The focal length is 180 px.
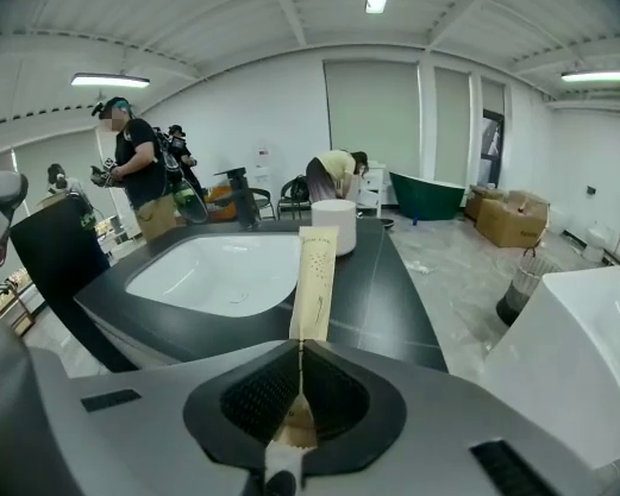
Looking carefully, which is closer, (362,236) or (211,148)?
(362,236)

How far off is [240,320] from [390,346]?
0.641ft

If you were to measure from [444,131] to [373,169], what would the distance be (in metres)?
1.624

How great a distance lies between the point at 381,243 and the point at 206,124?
380.4 cm

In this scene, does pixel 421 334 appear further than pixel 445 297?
No

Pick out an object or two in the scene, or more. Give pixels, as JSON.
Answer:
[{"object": "slim beige packet", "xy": [315, 282]}]

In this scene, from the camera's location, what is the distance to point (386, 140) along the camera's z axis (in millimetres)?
2618

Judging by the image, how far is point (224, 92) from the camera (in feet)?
7.780

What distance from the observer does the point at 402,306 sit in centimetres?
23.3

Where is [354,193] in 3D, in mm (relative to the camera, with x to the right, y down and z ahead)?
(640, -796, 2525)

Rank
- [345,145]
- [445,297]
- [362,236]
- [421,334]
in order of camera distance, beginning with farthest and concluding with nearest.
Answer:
[345,145] → [445,297] → [362,236] → [421,334]

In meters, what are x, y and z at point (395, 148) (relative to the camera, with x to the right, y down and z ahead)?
(1.439, -1.678, 2.649)

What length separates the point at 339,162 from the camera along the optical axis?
6.180 ft

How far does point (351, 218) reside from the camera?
0.323m

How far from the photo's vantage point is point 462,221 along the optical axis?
2.337 metres

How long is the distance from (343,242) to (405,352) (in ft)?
0.690

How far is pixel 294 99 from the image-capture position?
2409 millimetres

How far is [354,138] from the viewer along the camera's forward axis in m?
2.674
